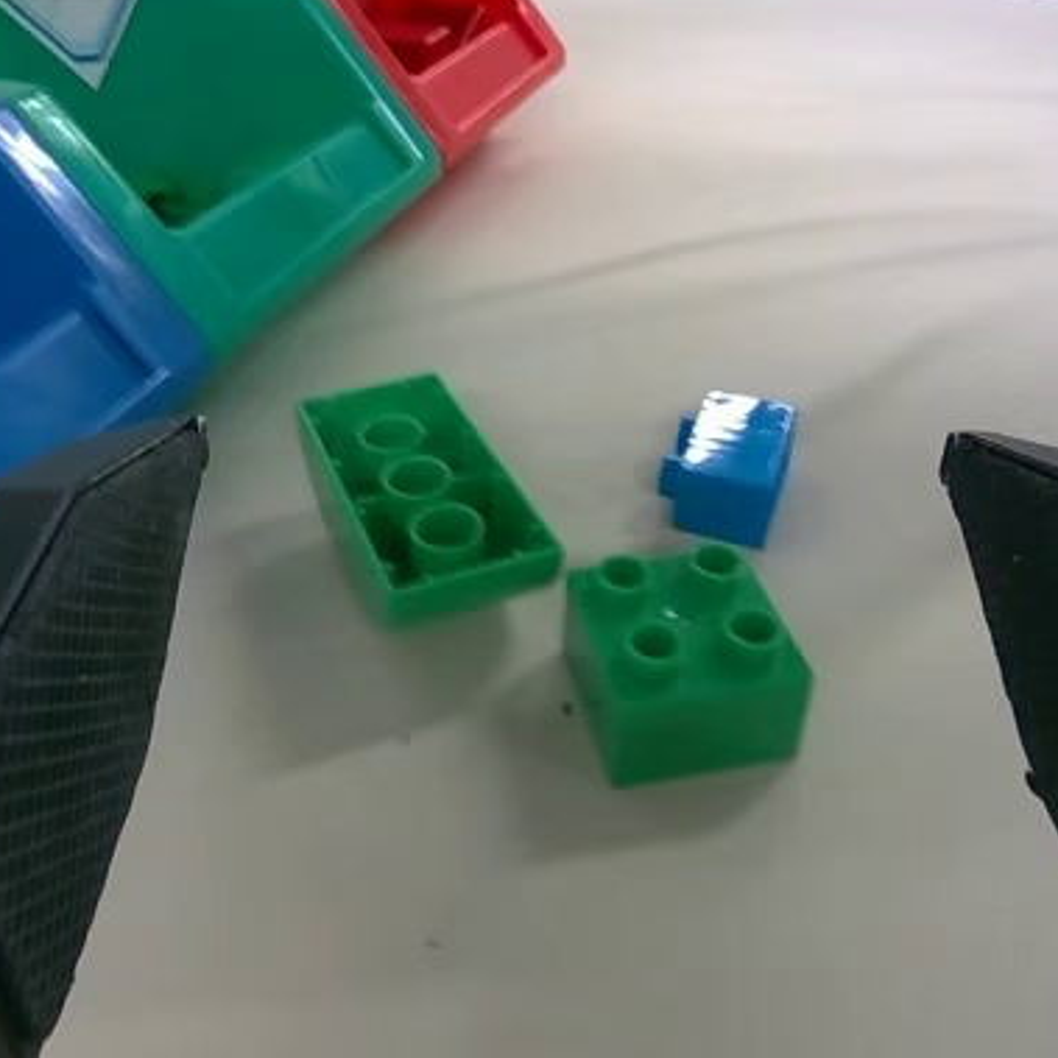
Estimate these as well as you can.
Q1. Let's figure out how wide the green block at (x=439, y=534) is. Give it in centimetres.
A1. Probably around 3.3 cm.

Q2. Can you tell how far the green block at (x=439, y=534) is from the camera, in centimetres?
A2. It's about 19.9 cm away.

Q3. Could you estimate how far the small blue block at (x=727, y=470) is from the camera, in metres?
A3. I'd say 0.220 m.

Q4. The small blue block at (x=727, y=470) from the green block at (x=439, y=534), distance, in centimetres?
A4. 6.1 cm

